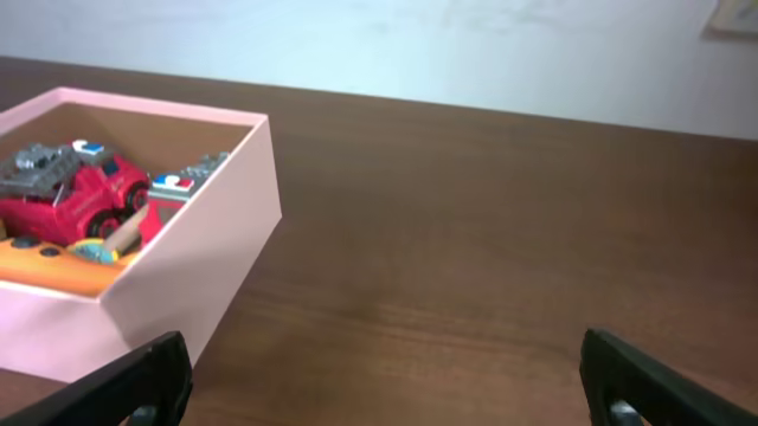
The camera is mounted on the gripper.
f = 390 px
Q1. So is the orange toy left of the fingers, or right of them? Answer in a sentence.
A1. I'd say left.

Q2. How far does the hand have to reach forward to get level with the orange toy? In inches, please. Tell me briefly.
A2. 4.6 in ahead.

